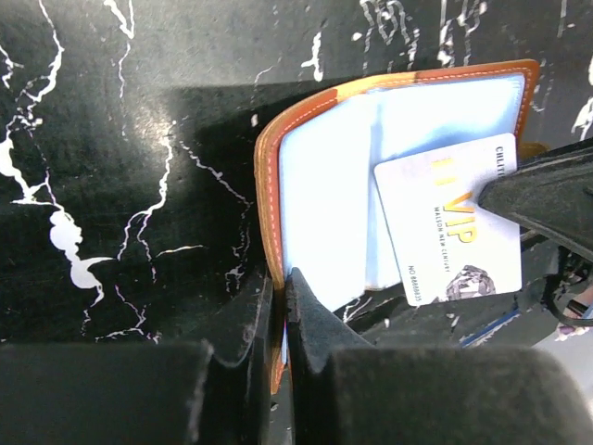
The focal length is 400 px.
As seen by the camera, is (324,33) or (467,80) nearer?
(324,33)

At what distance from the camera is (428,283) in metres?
0.194

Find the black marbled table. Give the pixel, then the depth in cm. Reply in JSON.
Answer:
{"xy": [84, 139], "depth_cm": 11.2}

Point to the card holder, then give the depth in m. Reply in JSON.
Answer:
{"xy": [325, 185], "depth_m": 0.155}

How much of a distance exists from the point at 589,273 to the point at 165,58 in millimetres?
390

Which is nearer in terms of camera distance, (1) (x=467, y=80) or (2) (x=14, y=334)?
(2) (x=14, y=334)

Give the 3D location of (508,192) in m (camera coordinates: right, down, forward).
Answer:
(0.083, -0.012, 0.159)

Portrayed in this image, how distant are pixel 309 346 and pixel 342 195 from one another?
0.311 ft

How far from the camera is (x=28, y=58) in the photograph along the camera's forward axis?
0.098 m

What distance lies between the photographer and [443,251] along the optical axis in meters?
0.185

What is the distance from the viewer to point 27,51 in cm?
9.8

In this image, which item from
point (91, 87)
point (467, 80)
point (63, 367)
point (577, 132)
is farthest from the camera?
point (577, 132)

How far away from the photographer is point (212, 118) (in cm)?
13.1

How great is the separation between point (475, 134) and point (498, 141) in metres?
0.018

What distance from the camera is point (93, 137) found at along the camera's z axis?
0.113 m

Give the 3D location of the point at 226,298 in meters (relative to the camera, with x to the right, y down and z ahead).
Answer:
(-0.029, 0.031, 0.163)

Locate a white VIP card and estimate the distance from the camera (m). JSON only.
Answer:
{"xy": [447, 227], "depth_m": 0.179}

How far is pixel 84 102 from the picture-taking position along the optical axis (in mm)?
109

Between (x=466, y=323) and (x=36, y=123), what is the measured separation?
292 mm

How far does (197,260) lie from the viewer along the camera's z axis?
0.487 feet
